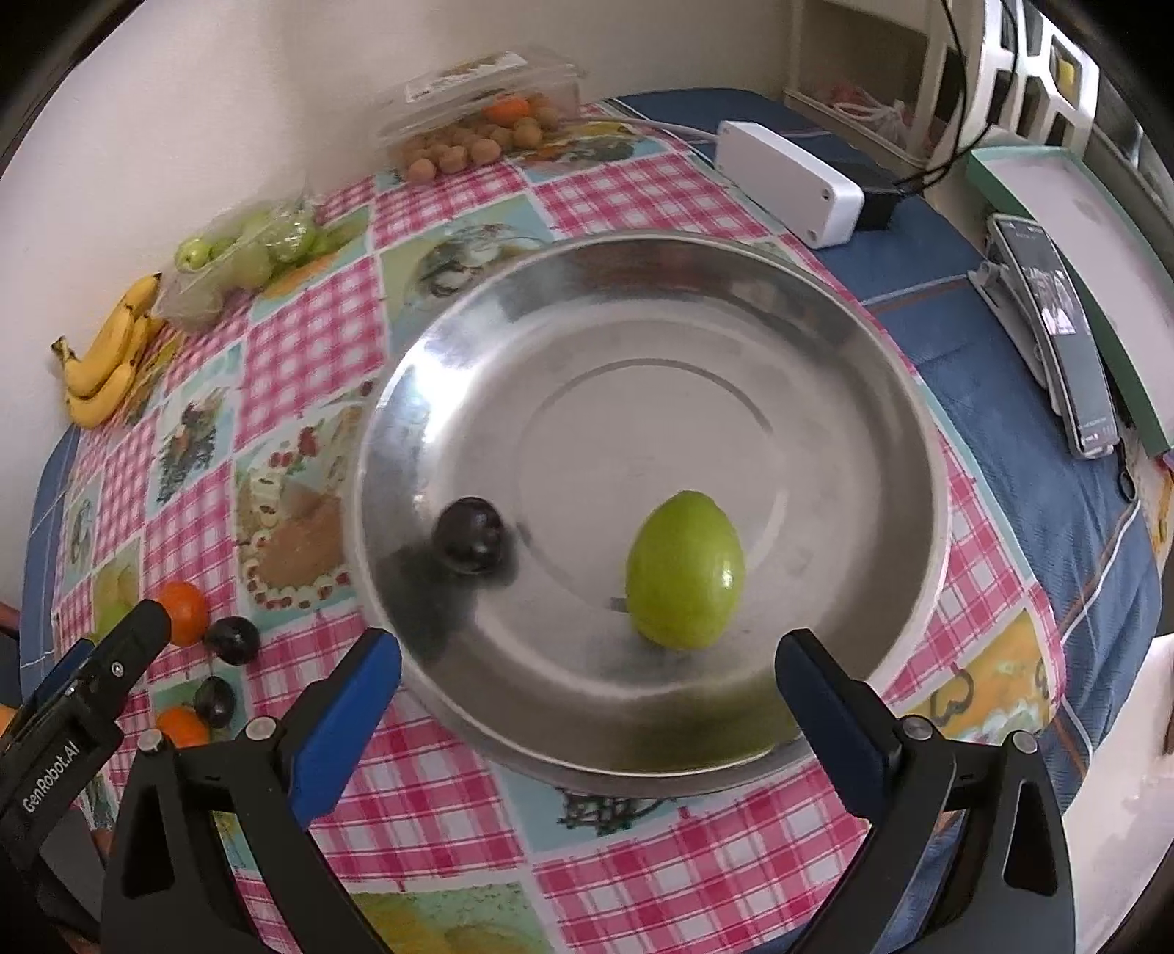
I need the width of the green guava. Report lengths in inches. Digits only. -> 1.5
Compare the depth of the green guava and the steel bowl; which is closer to the camera? -> green guava
